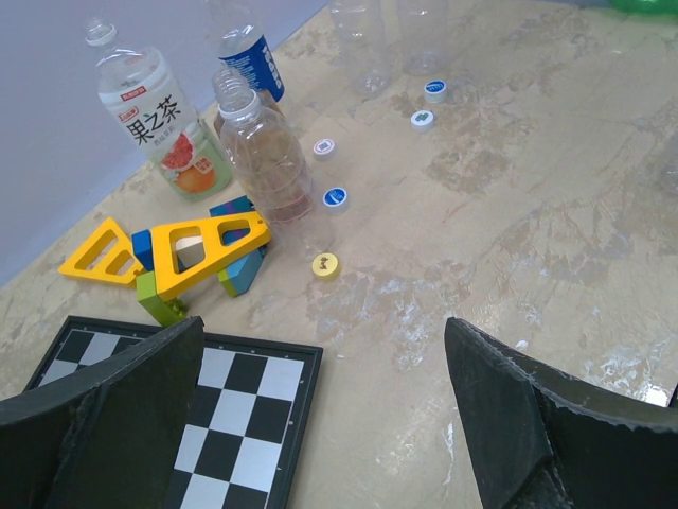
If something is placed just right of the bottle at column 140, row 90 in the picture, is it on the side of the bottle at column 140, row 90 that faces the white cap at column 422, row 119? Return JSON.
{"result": "yes"}
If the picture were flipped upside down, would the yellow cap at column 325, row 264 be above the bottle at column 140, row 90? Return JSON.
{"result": "yes"}
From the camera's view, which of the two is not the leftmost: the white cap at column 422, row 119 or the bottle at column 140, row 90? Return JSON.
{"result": "the white cap"}
